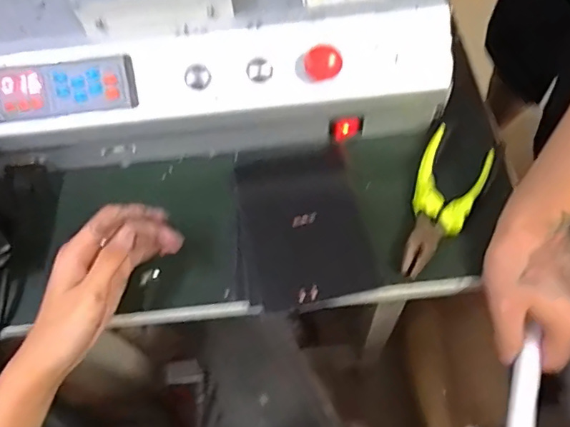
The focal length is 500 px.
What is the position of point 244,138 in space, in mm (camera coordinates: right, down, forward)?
(-37, -69, 462)

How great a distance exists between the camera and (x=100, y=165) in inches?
18.85

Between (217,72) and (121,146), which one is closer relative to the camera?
(217,72)

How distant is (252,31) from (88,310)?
0.801 ft

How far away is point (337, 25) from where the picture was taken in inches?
15.20

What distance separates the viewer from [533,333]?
16.05 inches

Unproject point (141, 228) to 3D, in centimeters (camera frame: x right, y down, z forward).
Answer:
(-11.3, 1.2, 39.3)

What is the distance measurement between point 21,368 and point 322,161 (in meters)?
0.303

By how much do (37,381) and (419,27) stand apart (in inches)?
15.28

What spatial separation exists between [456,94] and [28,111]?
362 millimetres

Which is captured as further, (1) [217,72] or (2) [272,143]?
(2) [272,143]

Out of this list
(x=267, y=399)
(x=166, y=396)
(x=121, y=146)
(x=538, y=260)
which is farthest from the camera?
(x=166, y=396)

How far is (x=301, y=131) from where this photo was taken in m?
0.457

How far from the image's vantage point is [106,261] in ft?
1.198

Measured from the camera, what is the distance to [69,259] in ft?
1.210

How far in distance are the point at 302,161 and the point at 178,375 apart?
693mm

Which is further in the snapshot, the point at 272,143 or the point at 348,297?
the point at 272,143

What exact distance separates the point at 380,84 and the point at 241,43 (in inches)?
4.51

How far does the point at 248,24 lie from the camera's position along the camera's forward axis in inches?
15.25

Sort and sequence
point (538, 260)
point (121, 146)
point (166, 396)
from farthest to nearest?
1. point (166, 396)
2. point (121, 146)
3. point (538, 260)

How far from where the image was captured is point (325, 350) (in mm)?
1069

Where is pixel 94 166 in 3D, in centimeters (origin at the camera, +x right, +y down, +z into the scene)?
(-18.4, -4.6, 48.0)

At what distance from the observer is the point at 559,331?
0.381 m
